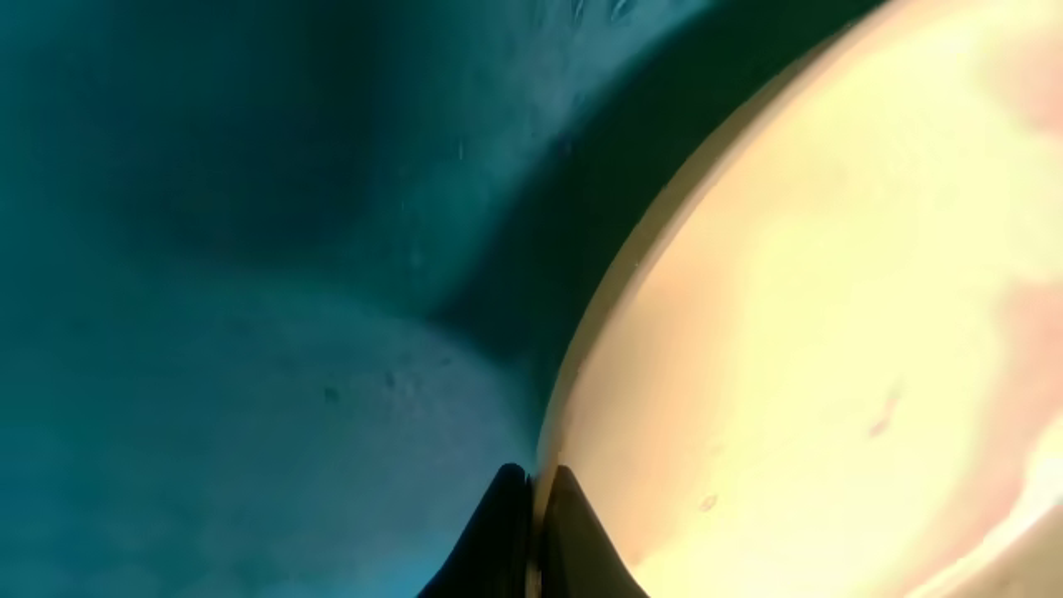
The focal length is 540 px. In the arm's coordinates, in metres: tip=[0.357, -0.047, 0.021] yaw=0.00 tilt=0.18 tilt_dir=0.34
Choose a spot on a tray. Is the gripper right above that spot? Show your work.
Tray: at (201, 249)
Where the gripper would land: (512, 414)
Gap right in the picture ≈ -0.054 m
Gap up in the picture ≈ 0.039 m
Picture right, in the arm's axes = (cos(yaw), sin(yaw)) = (cos(0.00), sin(0.00)) = (1.000, 0.000)
Picture up, in the arm's axes = (-sin(yaw), cos(yaw)) = (0.000, 1.000)
Move = gap right × picture right + gap up × picture up = -0.054 × (1.000, 0.000) + 0.039 × (0.000, 1.000) = (-0.054, 0.039) m
Goal = tip + move = (0.357, -0.047) + (-0.054, 0.039) = (0.303, -0.008) m
Length of the move = √((-0.054)² + 0.039²) = 0.067 m
Lined up (within 0.02 m)? 0.067 ≥ 0.02, so no
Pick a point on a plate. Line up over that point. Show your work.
Plate: at (831, 334)
Where the gripper would land: (512, 414)
Gap right in the picture ≈ 0.055 m
Gap up in the picture ≈ 0.025 m
Picture right, in the arm's axes = (cos(yaw), sin(yaw)) = (cos(0.00), sin(0.00)) = (1.000, 0.000)
Picture up, in the arm's axes = (-sin(yaw), cos(yaw)) = (0.000, 1.000)
Move = gap right × picture right + gap up × picture up = 0.055 × (1.000, 0.000) + 0.025 × (0.000, 1.000) = (0.055, 0.025) m
Goal = tip + move = (0.357, -0.047) + (0.055, 0.025) = (0.412, -0.022) m
Length of the move = √(0.055² + 0.025²) = 0.060 m
Lined up already (within 0.02 m)? 0.060 ≥ 0.02, so no
